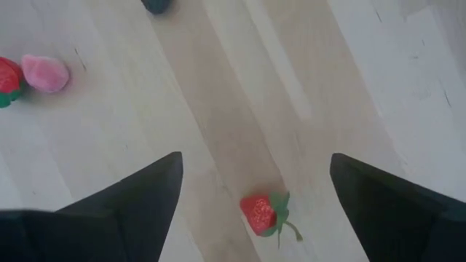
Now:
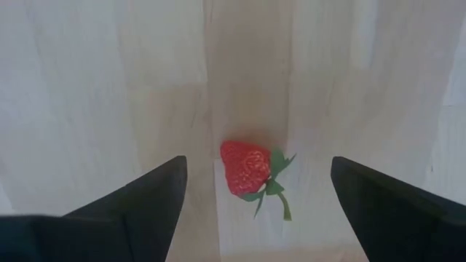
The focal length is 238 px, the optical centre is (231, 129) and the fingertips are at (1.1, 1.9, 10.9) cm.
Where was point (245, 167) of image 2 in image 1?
[256, 212]
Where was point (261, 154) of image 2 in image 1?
[263, 200]
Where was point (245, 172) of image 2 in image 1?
[256, 216]
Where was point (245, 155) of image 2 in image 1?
[254, 204]
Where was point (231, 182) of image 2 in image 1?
[253, 226]
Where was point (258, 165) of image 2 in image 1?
[263, 208]
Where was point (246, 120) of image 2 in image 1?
[249, 180]
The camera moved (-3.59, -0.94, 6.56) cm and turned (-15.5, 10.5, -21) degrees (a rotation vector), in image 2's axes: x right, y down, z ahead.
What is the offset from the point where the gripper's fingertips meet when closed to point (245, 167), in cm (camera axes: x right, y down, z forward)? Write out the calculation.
In image 1: (256, 212)
Lens distortion: small
Corrected for the turn = (256, 212) rotated by (15.5, -10.5, 21) degrees = (194, 141)
Parallax in x = 194 - 245 = -51 px
Pixels from centre = 194 - 231 = -37 px
Depth = (focal length * move right - pixels from centre * move ahead) / parallax = (238 * (-3.59) - (-37) * 6.56) / (-51) = (-854.42 - (-242.72)) / (-51) = -611.7 / (-51) = 12.0 cm
Right of the camera = (x - centre x) * depth / focal length = (245 - 231) * 12.0 / 238 = 0.7 cm
Down from the camera = (y - centre y) * depth / focal length = (167 - 129) * 12.0 / 238 = 1.9 cm
From the fingertips = (right, down, depth) - fingertips = (0.7, 1.9, 12.0) - (1.1, 1.9, 10.9) = (-0.4, 0.0, 1.1) cm
If I closed now, would that point be between the fingertips? maybe
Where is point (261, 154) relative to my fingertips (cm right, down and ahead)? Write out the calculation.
In image 1: (263, 200)
Lens distortion: small
Corrected for the turn = (263, 200) rotated by (15.5, -10.5, 21) degrees = (205, 133)
Parallax in x = 205 - 261 = -56 px
Pixels from centre = 205 - 231 = -26 px
Depth = (focal length * move right - pixels from centre * move ahead) / parallax = (238 * (-3.59) - (-26) * 6.56) / (-56) = (-854.42 - (-170.56)) / (-56) = -683.86 / (-56) = 12.2 cm
Right of the camera = (x - centre x) * depth / focal length = (261 - 231) * 12.2 / 238 = 1.5 cm
Down from the camera = (y - centre y) * depth / focal length = (154 - 129) * 12.2 / 238 = 1.3 cm
From the fingertips = (right, down, depth) - fingertips = (1.5, 1.3, 12.2) - (1.1, 1.9, 10.9) = (0.4, -0.6, 1.3) cm
If I closed now, would that point be between the fingertips? maybe
